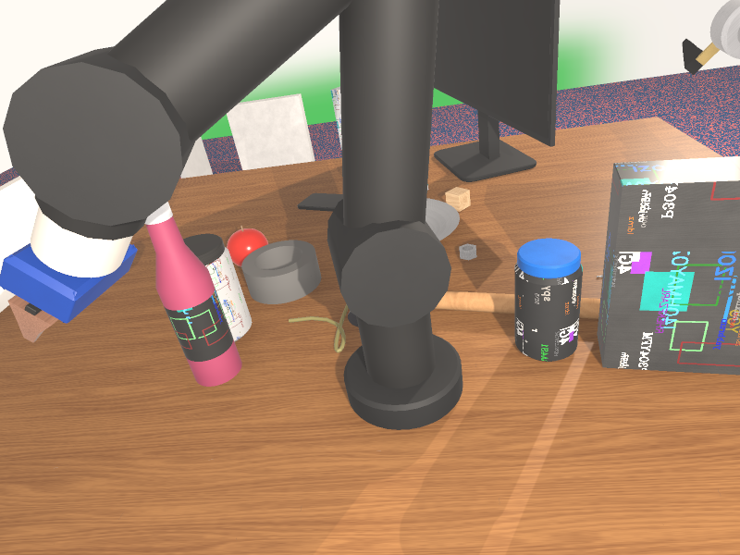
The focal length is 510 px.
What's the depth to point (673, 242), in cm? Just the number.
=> 46.4
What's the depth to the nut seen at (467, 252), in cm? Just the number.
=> 78.9
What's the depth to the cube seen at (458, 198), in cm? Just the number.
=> 93.7
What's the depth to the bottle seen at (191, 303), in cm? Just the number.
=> 57.0
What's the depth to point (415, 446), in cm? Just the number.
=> 50.4
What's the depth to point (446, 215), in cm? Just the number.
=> 90.6
